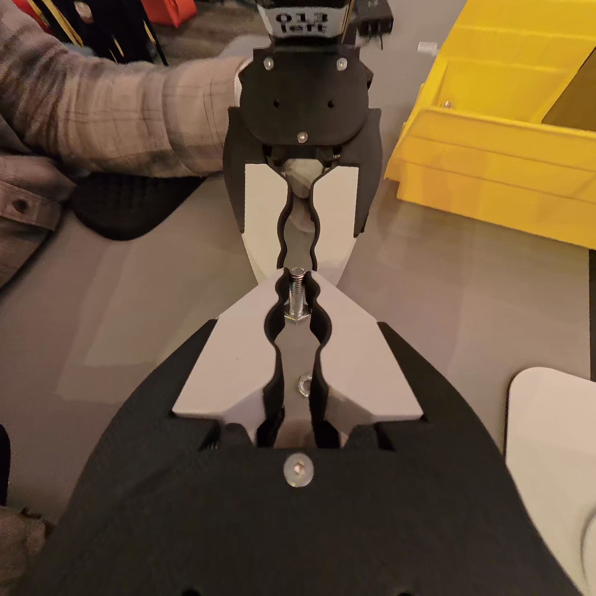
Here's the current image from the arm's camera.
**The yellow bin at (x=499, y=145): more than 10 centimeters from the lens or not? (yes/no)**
yes

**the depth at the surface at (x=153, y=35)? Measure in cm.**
about 147 centimeters

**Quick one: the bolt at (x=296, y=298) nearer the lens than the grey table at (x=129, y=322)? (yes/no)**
yes

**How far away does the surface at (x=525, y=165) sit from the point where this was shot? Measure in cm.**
about 20 centimeters

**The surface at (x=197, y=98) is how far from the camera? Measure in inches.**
about 9 inches

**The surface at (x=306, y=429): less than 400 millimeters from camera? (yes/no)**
yes

